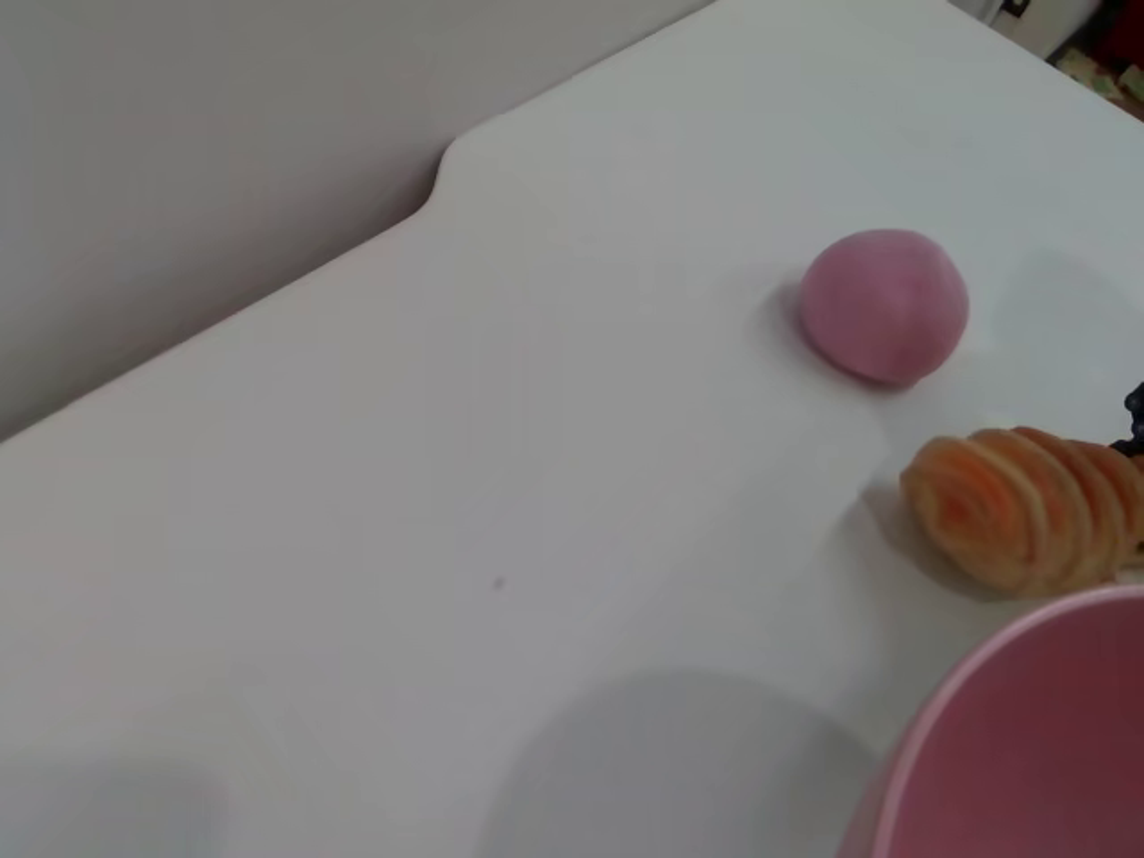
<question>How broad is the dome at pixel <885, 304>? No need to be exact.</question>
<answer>about 64 mm</answer>
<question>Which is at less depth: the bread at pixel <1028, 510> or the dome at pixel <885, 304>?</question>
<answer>the bread</answer>
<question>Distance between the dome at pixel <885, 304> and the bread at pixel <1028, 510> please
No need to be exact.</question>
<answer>about 103 mm</answer>
